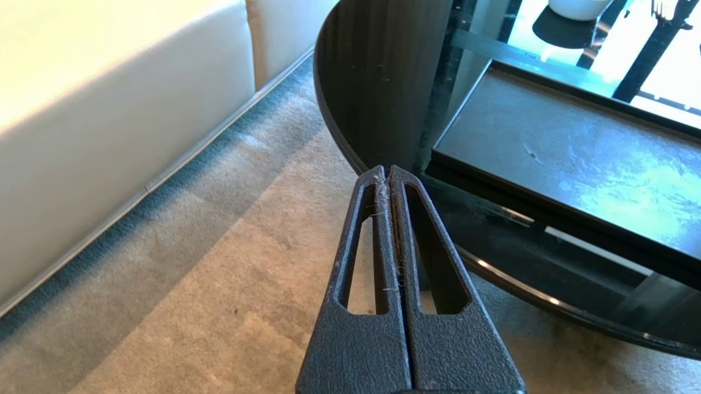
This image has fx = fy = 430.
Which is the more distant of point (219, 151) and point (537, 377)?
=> Point (219, 151).
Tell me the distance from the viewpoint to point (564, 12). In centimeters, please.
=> About 82.1 cm.
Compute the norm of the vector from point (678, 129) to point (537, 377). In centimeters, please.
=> About 48.6 cm.
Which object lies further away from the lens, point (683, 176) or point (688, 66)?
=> Point (688, 66).
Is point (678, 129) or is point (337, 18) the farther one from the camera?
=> Point (337, 18).
